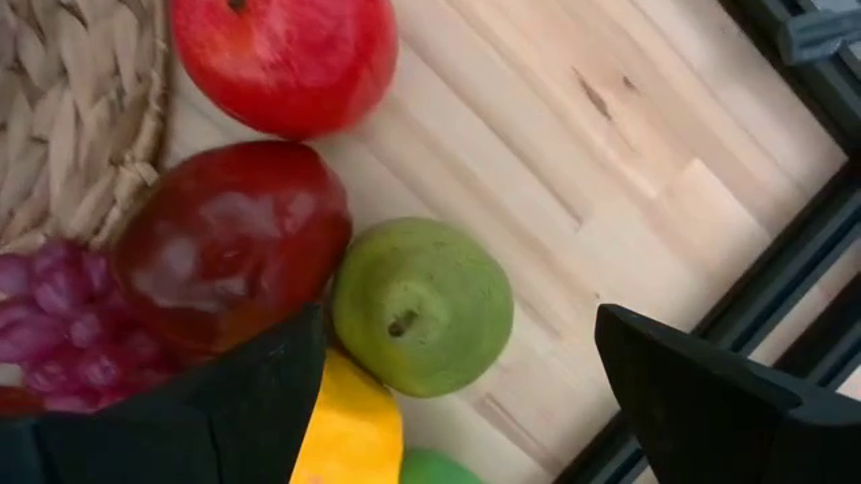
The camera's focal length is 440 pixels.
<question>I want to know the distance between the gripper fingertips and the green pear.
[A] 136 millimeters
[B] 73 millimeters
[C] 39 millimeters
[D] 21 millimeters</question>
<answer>C</answer>
